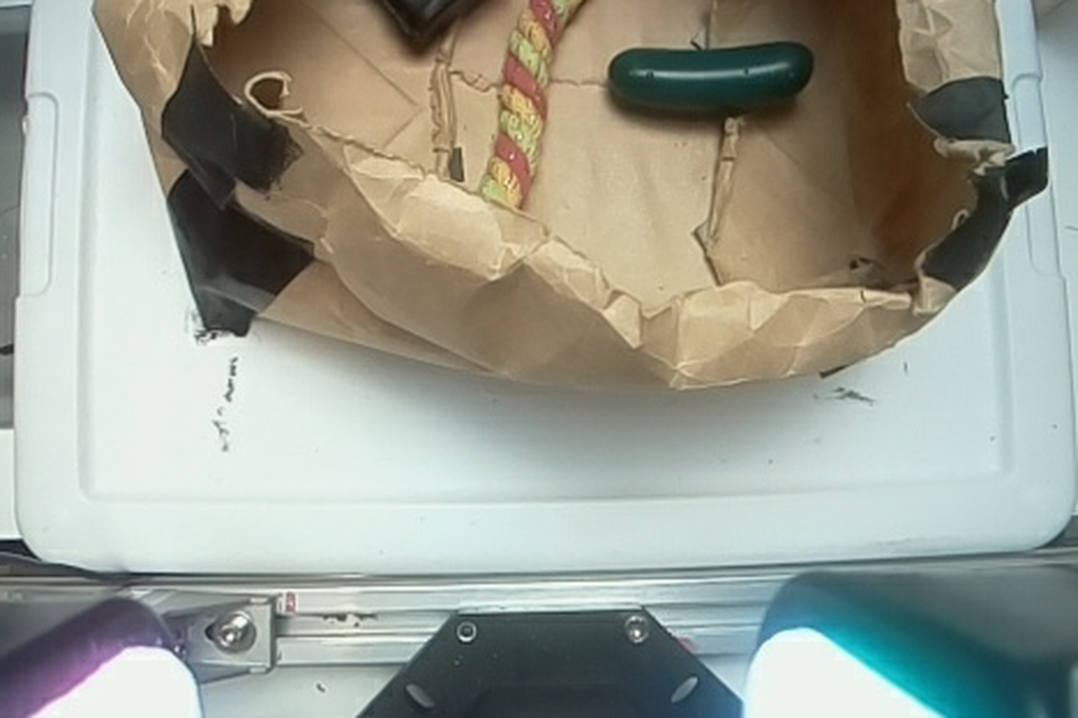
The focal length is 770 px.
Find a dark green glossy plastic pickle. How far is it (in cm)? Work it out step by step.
Pixel: (709, 75)
Edges: (608, 86), (811, 76)
Size in pixels = sqrt((811 - 608)^2 + (86 - 76)^2) = 203 px
Actual size: about 7.5 cm
Depth = focal length * actual size / size in pixels = 770 * 7.5 / 203 = 28.4 cm
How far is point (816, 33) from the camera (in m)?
0.296
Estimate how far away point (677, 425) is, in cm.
29.5
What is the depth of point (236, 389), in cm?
29.5
